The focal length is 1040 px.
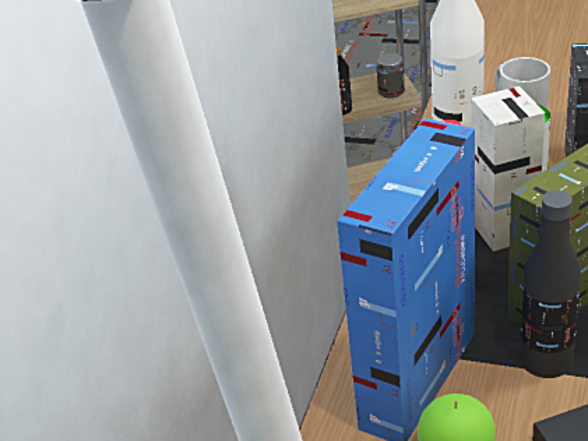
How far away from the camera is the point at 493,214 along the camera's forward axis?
4.338ft

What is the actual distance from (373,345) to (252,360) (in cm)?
27.3

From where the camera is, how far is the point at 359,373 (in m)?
1.08

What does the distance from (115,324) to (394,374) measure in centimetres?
52.0

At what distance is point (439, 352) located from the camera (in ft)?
3.74

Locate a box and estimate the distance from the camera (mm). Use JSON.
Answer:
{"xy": [409, 277], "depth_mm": 1006}

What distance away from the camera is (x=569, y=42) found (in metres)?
1.78

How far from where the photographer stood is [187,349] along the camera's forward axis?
169.3 cm

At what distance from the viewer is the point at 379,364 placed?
3.465 ft

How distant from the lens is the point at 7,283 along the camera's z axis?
117.4 centimetres

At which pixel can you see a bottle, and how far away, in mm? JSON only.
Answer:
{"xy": [457, 43], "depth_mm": 1461}

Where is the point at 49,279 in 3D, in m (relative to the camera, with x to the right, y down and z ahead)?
(-0.295, 0.072, 1.260)

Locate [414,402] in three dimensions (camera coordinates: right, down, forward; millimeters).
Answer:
(129, 196, 1108)

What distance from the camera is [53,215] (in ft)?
4.12
